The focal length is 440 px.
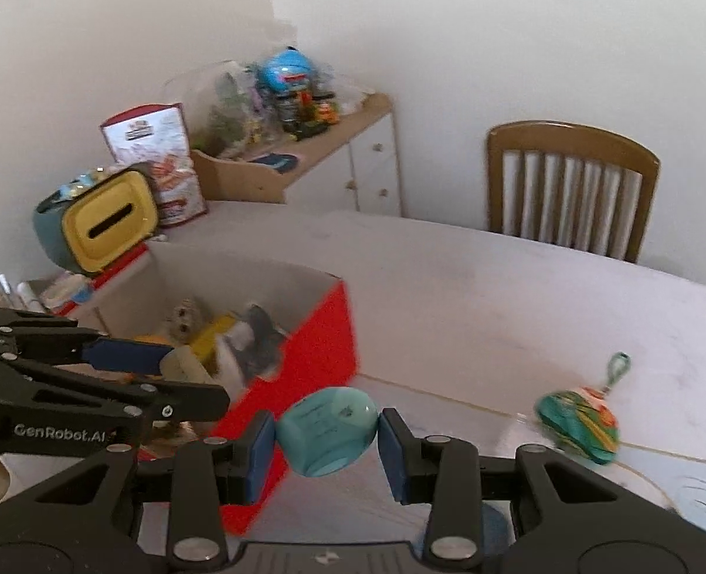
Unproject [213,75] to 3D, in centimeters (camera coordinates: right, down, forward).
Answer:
(-31.7, -50.1, 90.9)

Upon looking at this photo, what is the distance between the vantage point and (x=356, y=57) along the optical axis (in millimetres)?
1162

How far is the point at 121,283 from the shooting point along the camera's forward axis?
0.460m

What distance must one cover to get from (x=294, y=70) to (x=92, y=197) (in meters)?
0.745

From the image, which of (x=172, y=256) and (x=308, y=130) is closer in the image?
(x=172, y=256)

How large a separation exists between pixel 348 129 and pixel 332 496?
91.1cm

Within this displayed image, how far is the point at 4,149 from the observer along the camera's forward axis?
57.9 centimetres

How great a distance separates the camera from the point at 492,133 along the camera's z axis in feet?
3.277

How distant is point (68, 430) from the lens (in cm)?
11.7

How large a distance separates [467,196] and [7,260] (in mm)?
1197

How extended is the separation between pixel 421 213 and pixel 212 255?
1.025 m

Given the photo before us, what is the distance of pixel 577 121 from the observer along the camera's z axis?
0.997 metres

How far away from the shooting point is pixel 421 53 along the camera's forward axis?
107.9 centimetres

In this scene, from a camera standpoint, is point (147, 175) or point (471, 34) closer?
point (147, 175)

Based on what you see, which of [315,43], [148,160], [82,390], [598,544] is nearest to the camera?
[598,544]

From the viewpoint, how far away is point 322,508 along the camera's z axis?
0.314 metres

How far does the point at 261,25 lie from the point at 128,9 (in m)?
0.474

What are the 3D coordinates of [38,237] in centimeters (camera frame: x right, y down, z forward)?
(-54.2, -9.5, 61.8)

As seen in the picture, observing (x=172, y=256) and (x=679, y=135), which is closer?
(x=172, y=256)

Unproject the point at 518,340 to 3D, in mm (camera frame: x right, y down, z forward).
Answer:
(175, 54, 437)

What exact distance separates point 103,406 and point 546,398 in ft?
1.047

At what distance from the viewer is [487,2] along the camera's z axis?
91.7cm

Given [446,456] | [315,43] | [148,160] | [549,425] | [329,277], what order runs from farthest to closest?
[315,43], [148,160], [329,277], [549,425], [446,456]
